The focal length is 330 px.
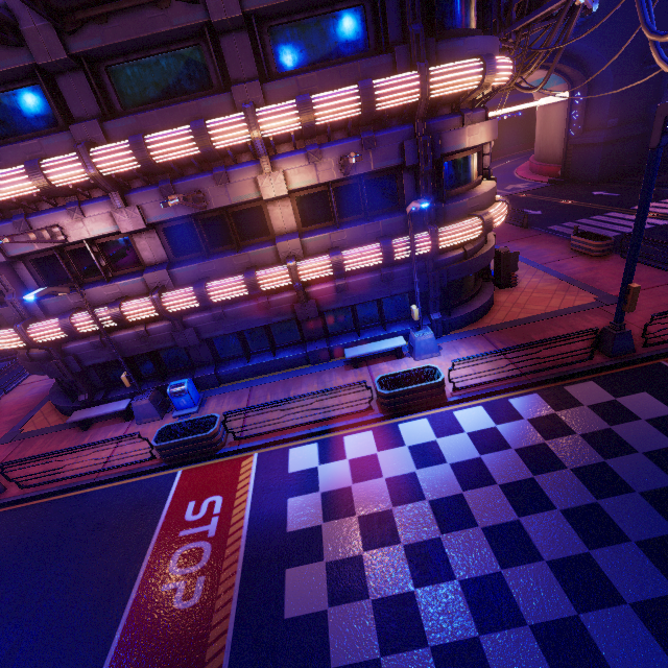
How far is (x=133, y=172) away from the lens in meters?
10.6

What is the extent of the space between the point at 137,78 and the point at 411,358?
1322cm

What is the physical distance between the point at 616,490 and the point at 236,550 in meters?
9.18

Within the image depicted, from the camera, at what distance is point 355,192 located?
40.6ft

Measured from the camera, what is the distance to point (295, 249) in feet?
40.4

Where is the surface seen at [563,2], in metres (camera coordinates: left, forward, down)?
(-8.58, 12.51, -12.41)

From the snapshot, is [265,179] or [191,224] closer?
[265,179]

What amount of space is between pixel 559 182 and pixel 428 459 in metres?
39.9

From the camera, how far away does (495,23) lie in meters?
15.8

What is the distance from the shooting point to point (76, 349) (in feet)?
44.0

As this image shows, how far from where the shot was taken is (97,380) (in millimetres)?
14641

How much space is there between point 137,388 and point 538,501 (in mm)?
13849

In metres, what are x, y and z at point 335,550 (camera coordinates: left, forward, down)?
(-0.04, 7.86, 5.10)

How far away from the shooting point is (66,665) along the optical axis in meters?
6.97

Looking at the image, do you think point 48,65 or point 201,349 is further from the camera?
point 201,349

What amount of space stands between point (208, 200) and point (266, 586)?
443 inches

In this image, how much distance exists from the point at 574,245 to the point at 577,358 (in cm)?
1142

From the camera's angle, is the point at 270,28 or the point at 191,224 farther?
the point at 191,224

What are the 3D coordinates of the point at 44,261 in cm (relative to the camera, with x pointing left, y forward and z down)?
(1081, 1247, -271)

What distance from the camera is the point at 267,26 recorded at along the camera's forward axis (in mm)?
9898

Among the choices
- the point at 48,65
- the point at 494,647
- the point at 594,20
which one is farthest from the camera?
the point at 594,20

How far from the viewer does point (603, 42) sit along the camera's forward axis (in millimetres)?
28375

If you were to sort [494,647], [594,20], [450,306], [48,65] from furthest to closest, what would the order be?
[594,20], [450,306], [48,65], [494,647]
